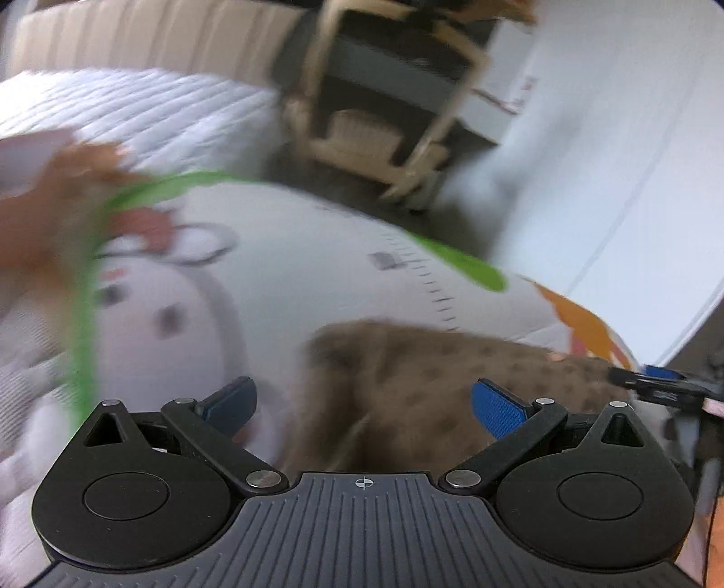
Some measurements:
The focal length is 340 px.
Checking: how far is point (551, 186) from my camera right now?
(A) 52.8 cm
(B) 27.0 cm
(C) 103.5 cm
C
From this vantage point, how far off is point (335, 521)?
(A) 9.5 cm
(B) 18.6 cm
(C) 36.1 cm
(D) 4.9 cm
D
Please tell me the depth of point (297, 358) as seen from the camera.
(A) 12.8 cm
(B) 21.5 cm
B
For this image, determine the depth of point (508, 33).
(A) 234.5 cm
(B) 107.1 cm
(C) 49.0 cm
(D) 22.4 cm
B
